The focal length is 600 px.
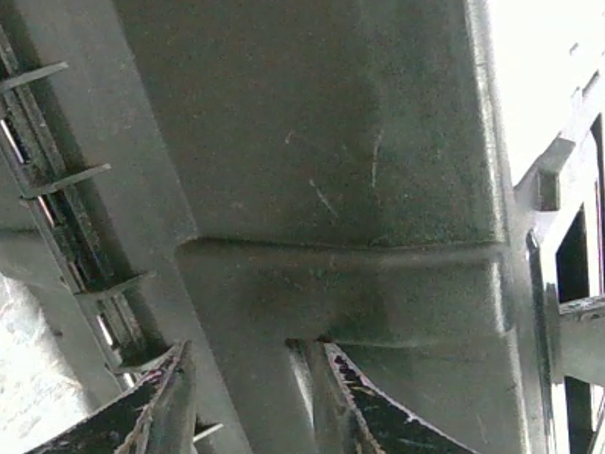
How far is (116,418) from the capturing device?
89 millimetres

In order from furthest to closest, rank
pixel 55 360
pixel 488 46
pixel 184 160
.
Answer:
1. pixel 55 360
2. pixel 184 160
3. pixel 488 46

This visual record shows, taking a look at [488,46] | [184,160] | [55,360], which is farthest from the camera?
[55,360]

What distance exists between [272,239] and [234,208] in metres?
0.012

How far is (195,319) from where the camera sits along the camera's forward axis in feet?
0.570

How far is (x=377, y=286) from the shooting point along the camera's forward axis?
13.7 cm

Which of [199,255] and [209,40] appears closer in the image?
[209,40]

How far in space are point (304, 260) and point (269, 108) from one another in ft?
0.121

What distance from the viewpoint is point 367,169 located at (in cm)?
12.8

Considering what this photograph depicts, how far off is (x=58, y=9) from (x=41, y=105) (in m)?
0.029

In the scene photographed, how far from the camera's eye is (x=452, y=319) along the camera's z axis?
13.2cm

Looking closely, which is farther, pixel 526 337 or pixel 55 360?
pixel 55 360

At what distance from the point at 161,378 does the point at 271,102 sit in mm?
63

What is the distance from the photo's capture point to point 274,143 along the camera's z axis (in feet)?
0.447

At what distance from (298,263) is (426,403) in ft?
0.154

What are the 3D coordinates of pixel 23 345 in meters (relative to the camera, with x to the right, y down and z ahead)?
(-0.122, 0.052, 0.250)

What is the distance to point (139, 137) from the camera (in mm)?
155

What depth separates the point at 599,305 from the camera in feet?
0.584

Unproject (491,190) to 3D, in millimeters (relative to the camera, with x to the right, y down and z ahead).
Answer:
(37, -7, 122)

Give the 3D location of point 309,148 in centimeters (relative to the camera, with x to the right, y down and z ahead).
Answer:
(0.1, -1.7, 13.2)

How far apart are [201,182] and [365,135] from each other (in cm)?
4.8

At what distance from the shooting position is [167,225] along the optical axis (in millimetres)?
165

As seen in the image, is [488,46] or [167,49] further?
[167,49]
